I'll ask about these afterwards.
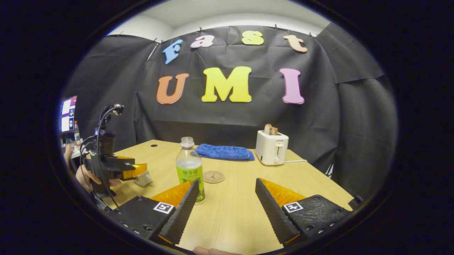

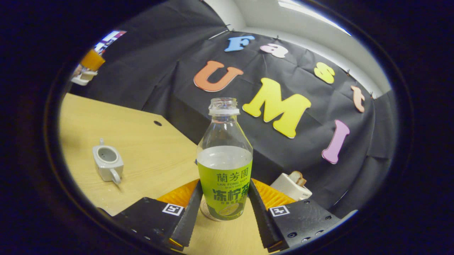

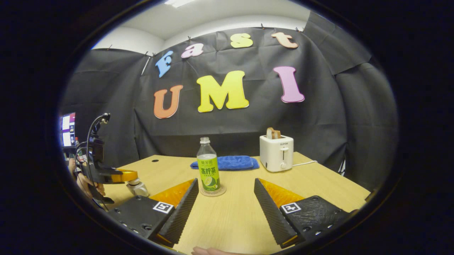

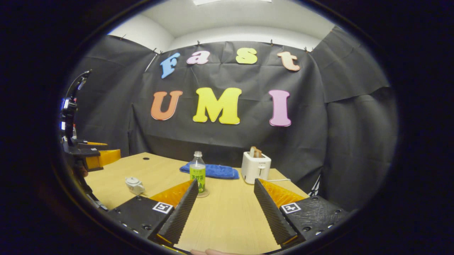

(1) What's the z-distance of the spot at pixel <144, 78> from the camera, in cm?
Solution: about 93.3 cm
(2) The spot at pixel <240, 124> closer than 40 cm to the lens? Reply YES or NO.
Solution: NO
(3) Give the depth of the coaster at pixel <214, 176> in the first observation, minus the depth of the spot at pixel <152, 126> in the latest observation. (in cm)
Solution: -48.1 cm
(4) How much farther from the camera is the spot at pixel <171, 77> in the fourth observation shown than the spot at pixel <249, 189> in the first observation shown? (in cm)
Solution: 60.1 cm
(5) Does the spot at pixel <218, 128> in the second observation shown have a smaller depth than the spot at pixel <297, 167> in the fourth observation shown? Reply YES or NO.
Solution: YES
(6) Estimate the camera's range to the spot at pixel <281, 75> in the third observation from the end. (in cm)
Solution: about 63.6 cm
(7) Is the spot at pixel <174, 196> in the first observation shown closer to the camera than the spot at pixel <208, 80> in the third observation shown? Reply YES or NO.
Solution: YES
